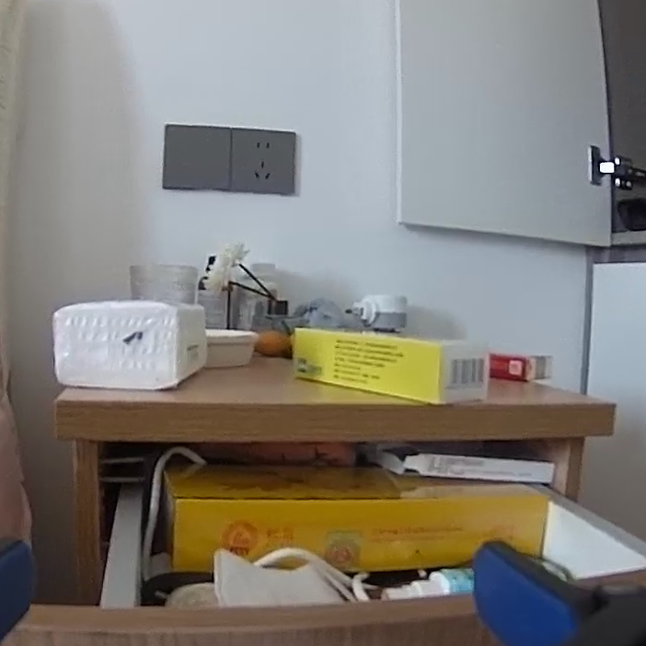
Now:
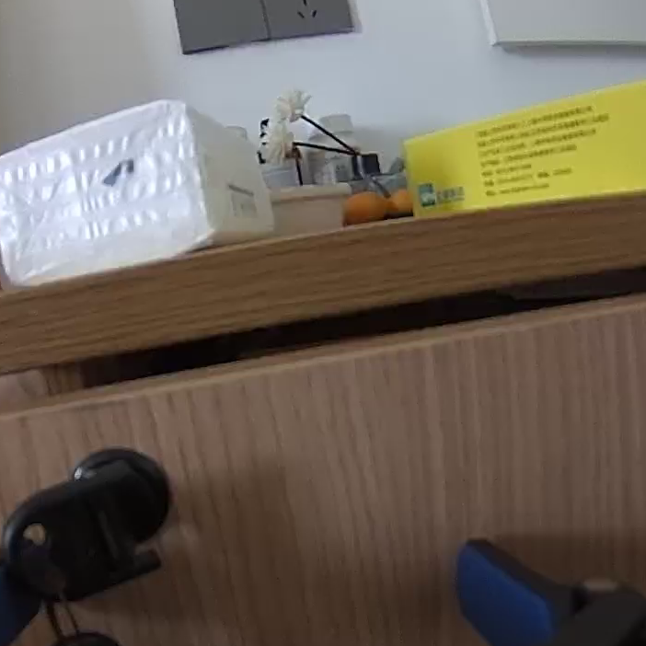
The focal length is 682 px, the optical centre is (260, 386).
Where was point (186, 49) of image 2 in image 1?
[165, 184]
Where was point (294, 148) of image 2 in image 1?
[229, 285]
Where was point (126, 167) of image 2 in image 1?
[138, 335]
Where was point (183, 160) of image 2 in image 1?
[169, 339]
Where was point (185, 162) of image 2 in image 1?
[170, 341]
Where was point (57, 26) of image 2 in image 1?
[72, 142]
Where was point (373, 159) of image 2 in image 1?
[283, 304]
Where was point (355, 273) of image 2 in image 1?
[244, 424]
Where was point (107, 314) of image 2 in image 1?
[123, 421]
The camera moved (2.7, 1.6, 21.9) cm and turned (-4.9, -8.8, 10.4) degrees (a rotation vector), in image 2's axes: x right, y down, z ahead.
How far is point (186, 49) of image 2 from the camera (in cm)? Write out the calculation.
In image 1: (165, 184)
Lens distortion: too large to triangulate
Depth by eye ≈ 60.3 cm
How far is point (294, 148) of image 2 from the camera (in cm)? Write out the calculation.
In image 1: (229, 285)
Lens distortion: too large to triangulate
Depth by eye ≈ 56.9 cm
